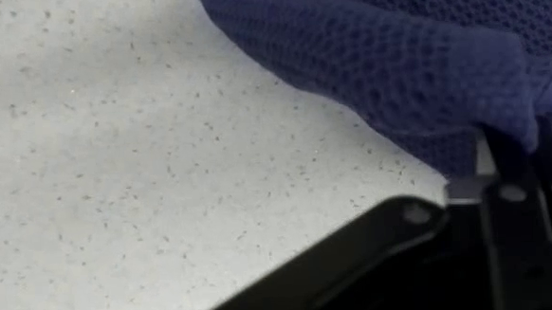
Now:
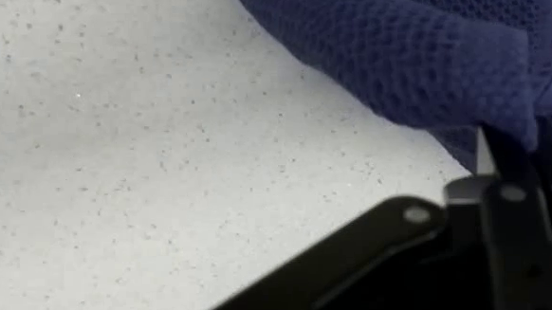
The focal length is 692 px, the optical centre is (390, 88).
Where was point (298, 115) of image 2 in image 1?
[315, 107]
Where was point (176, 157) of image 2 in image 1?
[185, 160]
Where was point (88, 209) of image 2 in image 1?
[94, 220]
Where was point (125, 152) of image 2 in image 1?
[128, 155]
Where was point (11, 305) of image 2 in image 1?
out of view
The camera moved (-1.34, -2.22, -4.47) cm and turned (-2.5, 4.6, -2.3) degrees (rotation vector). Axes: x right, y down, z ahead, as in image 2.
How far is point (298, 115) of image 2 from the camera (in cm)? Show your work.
Same point in image 1: (315, 107)
Lens distortion: small
With the camera's turn undone = (315, 107) rotated by (2.5, -4.6, 2.3) degrees = (258, 73)
Parallax in y = 73 - 115 = -42 px
Pixels from centre = 73 - 88 = -15 px
Depth = (focal length · move down - pixels from centre · move ahead) / parallax = (692 · (-2.22) - (-15) · (-4.47)) / (-42) = (-1536.24 - 67.05) / (-42) = -1603.29 / (-42) = 38.2 cm
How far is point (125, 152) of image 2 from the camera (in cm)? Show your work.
Same point in image 1: (128, 155)
Lens distortion: small
With the camera's turn undone = (128, 155) rotated by (2.5, -4.6, 2.3) degrees = (61, 114)
Parallax in x = 61 - 125 = -64 px
Pixels from centre = 61 - 390 = -329 px
Depth = (focal length · move right - pixels from centre · move ahead) / parallax = (692 · (-1.34) - (-329) · (-4.47)) / (-64) = (-927.28 - 1470.63) / (-64) = -2397.91 / (-64) = 37.5 cm
